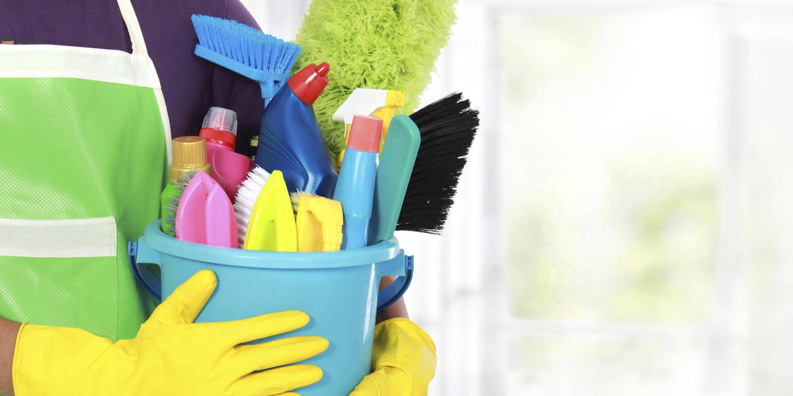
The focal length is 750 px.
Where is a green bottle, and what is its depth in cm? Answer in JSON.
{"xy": [181, 177], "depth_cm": 71.4}
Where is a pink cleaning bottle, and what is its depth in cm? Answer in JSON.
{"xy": [224, 149], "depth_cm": 78.6}
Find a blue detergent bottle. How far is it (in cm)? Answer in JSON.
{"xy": [297, 135], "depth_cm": 74.1}
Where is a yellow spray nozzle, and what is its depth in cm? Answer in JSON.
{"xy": [368, 108], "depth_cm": 81.6}
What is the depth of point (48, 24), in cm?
79.1
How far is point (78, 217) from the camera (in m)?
0.783
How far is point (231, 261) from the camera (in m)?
0.628
